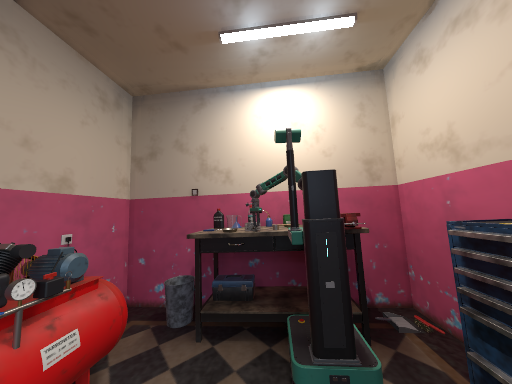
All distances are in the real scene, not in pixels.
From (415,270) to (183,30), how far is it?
10.446ft

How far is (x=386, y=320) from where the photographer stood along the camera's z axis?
1.716 meters

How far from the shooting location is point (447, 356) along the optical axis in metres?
1.330

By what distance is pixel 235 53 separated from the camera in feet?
6.418

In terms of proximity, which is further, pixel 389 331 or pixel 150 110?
pixel 150 110

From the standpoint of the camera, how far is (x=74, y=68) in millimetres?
1823

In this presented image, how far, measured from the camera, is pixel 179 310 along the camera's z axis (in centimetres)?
182.3

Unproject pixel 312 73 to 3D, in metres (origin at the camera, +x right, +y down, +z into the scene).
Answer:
(0.682, -1.431, 2.291)

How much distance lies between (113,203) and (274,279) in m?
2.037

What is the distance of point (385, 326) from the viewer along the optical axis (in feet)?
5.558

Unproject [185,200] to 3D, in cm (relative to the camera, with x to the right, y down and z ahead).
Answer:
(-87.3, 10.5, 235.0)

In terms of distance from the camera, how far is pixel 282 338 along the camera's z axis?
1.595 meters

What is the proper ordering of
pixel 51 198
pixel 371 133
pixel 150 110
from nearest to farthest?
pixel 51 198 < pixel 371 133 < pixel 150 110

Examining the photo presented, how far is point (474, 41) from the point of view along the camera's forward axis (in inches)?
49.63

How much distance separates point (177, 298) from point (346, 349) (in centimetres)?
149.5

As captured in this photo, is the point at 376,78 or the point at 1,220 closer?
the point at 1,220

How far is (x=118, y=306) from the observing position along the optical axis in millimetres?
1254

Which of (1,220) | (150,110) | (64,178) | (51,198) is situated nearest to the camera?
(1,220)

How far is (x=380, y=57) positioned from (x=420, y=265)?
222.5cm

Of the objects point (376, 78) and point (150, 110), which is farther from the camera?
point (150, 110)

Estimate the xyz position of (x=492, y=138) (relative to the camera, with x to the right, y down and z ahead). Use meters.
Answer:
(1.481, -0.335, 1.188)

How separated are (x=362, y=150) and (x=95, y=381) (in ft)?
9.924

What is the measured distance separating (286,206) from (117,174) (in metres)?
2.041
